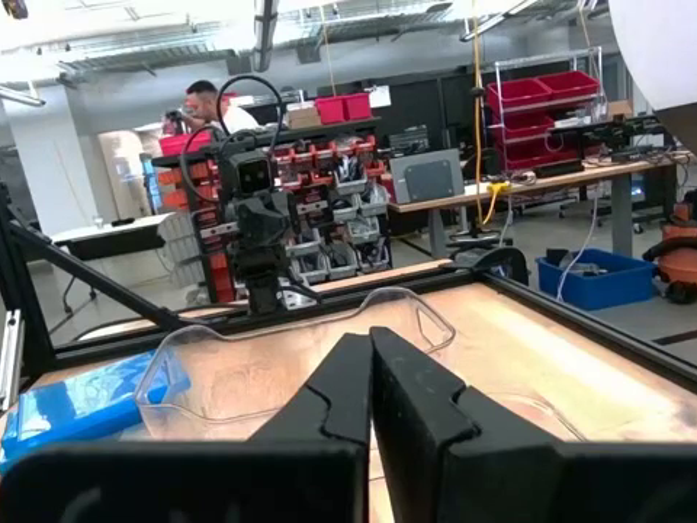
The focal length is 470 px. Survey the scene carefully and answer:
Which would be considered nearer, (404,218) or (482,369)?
(482,369)

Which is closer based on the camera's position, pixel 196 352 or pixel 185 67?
pixel 196 352

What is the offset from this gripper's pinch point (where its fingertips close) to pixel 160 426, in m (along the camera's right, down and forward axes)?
(-0.213, 0.163, 0.395)

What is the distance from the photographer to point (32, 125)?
434.6 cm

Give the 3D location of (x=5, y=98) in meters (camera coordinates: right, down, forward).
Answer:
(-3.261, -1.551, 4.251)

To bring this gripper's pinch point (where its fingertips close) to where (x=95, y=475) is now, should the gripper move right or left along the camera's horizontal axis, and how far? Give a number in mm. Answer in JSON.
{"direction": "left", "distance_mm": 24}

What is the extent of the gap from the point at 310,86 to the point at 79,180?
247.5cm

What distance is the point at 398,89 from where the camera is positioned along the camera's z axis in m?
4.61

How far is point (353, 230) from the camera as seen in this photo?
2332 mm

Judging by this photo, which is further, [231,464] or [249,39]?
[249,39]

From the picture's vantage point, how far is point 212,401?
21.44 inches

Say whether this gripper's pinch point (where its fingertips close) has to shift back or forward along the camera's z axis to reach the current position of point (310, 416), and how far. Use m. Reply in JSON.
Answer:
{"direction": "back", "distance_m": 0.045}

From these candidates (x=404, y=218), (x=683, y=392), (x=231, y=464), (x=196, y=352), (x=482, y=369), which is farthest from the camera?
(x=404, y=218)

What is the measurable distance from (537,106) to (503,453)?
5.08 m

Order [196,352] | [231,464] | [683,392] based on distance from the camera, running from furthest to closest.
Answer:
[196,352] > [683,392] > [231,464]

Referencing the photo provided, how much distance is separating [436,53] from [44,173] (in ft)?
13.46

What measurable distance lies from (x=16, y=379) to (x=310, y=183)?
5.834 ft

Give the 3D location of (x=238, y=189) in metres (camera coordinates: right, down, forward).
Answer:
(-0.143, -0.093, 0.603)

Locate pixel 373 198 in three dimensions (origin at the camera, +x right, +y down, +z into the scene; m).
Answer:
(0.121, -0.309, 2.320)

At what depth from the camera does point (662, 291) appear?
2743 millimetres

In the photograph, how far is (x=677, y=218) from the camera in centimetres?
268.8

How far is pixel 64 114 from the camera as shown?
439.2cm

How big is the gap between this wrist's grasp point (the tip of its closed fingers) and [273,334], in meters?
0.64

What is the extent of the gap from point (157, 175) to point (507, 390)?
247.3 centimetres

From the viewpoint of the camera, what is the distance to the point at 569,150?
4.46 m

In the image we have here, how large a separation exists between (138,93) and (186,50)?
25.34 inches

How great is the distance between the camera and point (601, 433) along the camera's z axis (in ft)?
1.29
